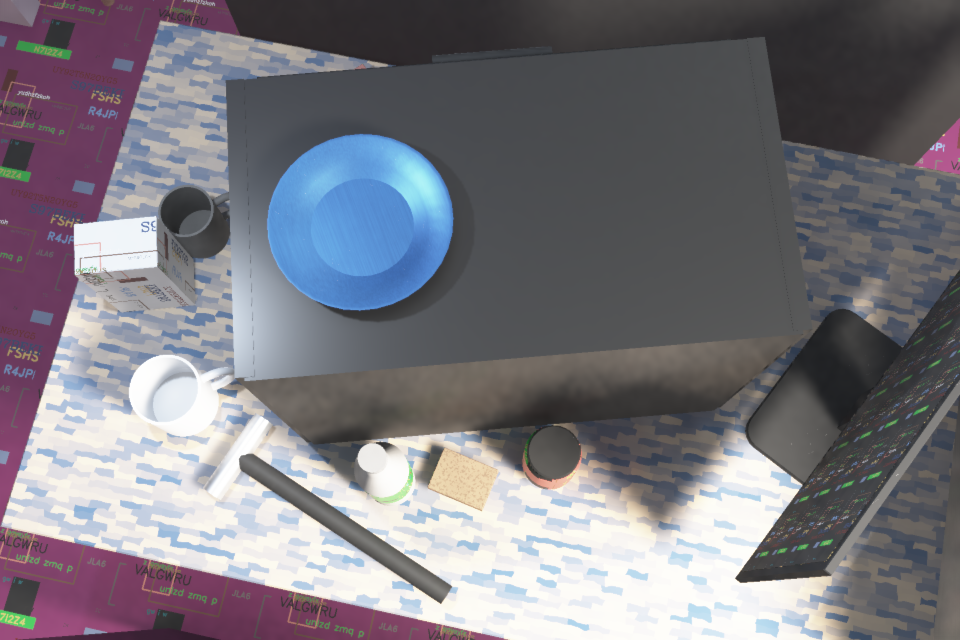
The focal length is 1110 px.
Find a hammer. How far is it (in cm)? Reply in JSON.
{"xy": [316, 508], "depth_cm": 133.8}
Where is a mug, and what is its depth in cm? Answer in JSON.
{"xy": [176, 394], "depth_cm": 139.6}
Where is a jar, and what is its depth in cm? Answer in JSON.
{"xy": [551, 457], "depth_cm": 127.0}
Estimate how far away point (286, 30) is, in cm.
185.8
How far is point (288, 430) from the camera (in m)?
1.387
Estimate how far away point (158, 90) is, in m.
1.504
